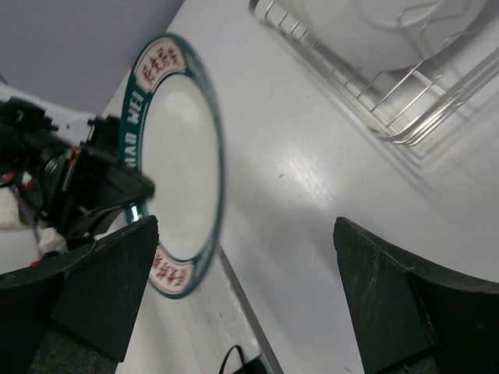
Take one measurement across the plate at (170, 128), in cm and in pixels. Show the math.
Real size ≈ 18.9 cm
Opposite edges: (162, 35), (182, 297)
Size in the image = sqrt((182 - 162)^2 + (297 - 35)^2) = 263 px
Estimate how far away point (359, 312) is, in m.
0.113
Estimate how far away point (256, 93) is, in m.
0.547
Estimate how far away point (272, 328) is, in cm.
44.8
